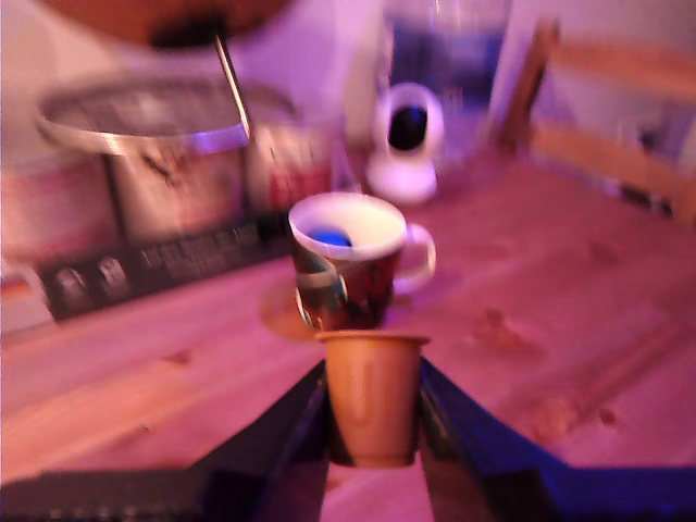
Need to know the nearer one: the spot at pixel [52, 430] or the spot at pixel [319, 25]. Reply in plain English.
The spot at pixel [52, 430] is the nearer one.

Could you check which is nearer to the camera, the brown coffee capsule at pixel [371, 394] or the spot at pixel [321, 211]? Reply in plain English.
Pretty sure it's the brown coffee capsule at pixel [371, 394].

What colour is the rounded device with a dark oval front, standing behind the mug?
It is white, with a purplish tint from the light.

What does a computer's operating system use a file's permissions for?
It uses them to decide who may read, change or run the file.

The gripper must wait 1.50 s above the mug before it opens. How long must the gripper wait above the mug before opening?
1.50 s

Work out how far the spot at pixel [350, 266] is from the camera's viewpoint. Reply in plain English.
The depth is 0.313 m.

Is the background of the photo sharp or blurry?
The background is blurry.

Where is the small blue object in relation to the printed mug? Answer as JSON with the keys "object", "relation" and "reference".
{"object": "small blue object", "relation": "in", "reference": "printed mug"}

